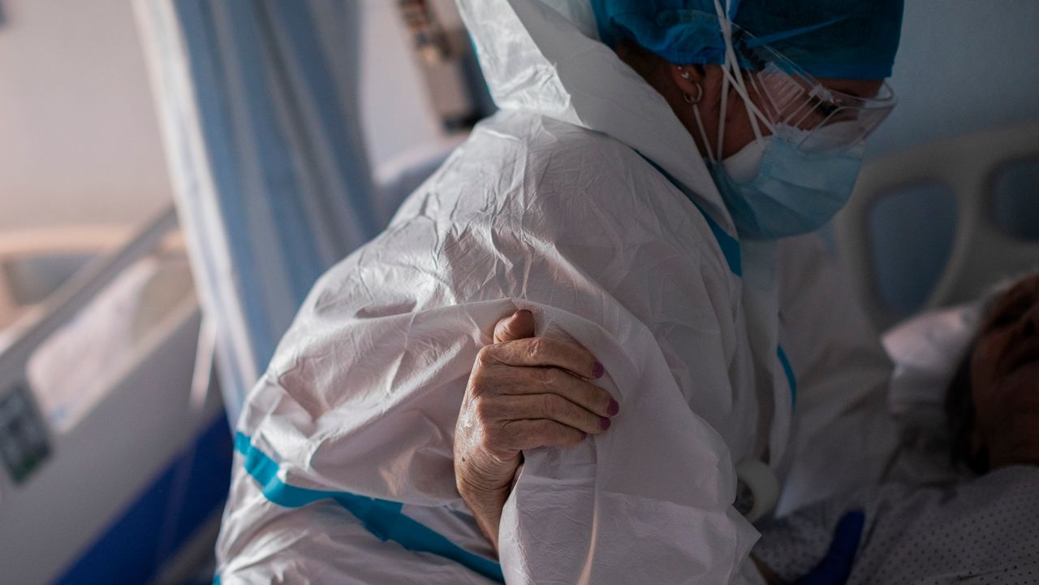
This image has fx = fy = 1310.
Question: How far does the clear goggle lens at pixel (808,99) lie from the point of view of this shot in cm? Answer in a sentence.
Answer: From the viewpoint of this photo, the clear goggle lens at pixel (808,99) is 104.9 cm away.

